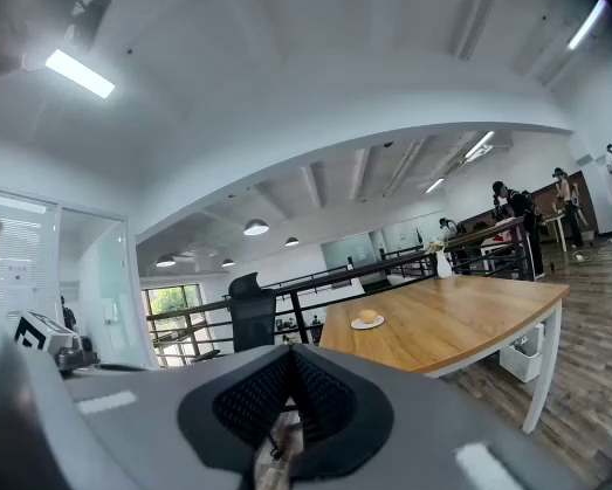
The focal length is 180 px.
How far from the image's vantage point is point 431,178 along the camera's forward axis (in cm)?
537.8

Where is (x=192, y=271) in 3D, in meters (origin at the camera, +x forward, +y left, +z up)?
(5.326, 3.905, -0.892)

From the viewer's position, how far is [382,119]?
1.53 metres

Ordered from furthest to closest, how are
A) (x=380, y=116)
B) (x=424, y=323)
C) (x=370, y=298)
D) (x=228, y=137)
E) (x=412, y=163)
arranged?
1. (x=412, y=163)
2. (x=228, y=137)
3. (x=380, y=116)
4. (x=370, y=298)
5. (x=424, y=323)

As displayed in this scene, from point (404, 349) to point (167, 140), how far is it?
128.84 inches

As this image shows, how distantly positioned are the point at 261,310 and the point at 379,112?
7.072ft

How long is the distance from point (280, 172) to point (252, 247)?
590.6 cm

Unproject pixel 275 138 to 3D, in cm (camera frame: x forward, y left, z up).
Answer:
(168.8, 30.0, 111.6)

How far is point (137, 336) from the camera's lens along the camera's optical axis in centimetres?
152.1

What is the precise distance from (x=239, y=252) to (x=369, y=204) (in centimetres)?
575.0

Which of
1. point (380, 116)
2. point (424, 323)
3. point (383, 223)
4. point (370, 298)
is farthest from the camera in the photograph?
point (383, 223)

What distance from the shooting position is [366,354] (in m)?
0.50

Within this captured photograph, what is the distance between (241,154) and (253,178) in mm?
307

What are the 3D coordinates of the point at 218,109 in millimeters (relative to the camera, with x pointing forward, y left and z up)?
(1833, 1092, 1788)

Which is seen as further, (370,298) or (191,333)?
(191,333)

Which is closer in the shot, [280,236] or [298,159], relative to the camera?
[298,159]

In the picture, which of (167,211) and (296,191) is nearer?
(167,211)

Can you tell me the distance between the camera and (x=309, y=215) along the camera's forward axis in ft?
23.79

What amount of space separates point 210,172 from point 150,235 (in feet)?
4.66

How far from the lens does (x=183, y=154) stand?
1884 millimetres

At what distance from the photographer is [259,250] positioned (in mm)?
7269

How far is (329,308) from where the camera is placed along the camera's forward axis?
4.157 ft

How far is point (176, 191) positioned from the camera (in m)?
1.86
